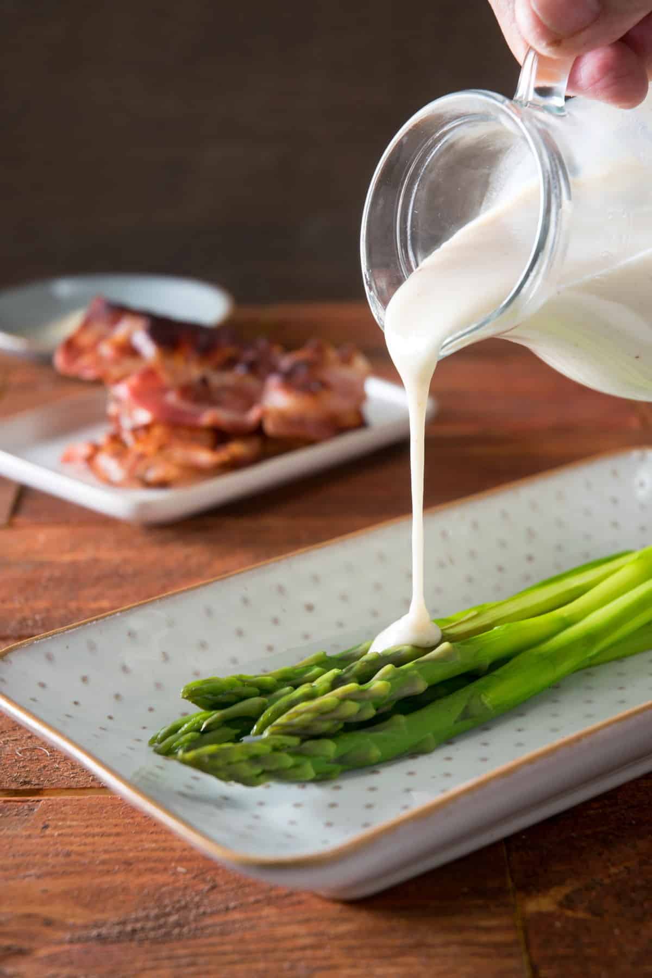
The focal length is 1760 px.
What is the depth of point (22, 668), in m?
0.452
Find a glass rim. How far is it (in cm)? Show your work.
Location: (545, 200)
Opposite edges: (457, 349), (501, 95)
Apparent size = √((501 − 457)² + (349 − 95)²) = 258 px
Real size ≈ 6.1 cm
Depth = focal length × real size ÷ apparent size = 1760 × 6.1 ÷ 258 = 41.6 cm
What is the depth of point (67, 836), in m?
0.422
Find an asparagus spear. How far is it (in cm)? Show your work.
Location: (369, 660)
Opposite edges: (189, 699), (634, 555)
Apparent size = √((634 − 189)² + (699 − 555)²) = 468 px
Real size ≈ 12.5 cm
Depth = focal length × real size ÷ apparent size = 1760 × 12.5 ÷ 468 = 47.0 cm
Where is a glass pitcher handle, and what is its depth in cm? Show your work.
Location: (543, 81)
Opposite edges: (540, 107), (546, 58)
Apparent size = √((546 − 540)² + (107 − 58)²) = 49 px
Real size ≈ 1.3 cm
Depth = focal length × real size ÷ apparent size = 1760 × 1.3 ÷ 49 = 46.7 cm
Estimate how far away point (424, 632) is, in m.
0.466
